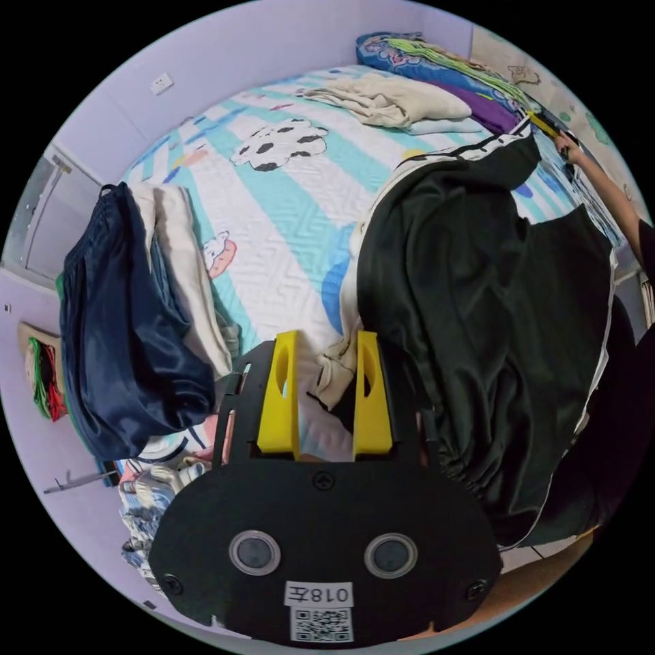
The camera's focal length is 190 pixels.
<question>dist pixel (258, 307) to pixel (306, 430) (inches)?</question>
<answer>~6.0 inches.</answer>
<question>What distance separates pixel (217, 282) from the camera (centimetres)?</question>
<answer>~23.4 centimetres.</answer>
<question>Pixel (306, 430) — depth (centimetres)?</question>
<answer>~19.2 centimetres.</answer>
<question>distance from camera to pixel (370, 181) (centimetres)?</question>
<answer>~24.3 centimetres.</answer>
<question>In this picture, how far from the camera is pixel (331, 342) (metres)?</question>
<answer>~0.209 metres.</answer>
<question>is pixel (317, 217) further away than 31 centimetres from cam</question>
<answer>No.</answer>
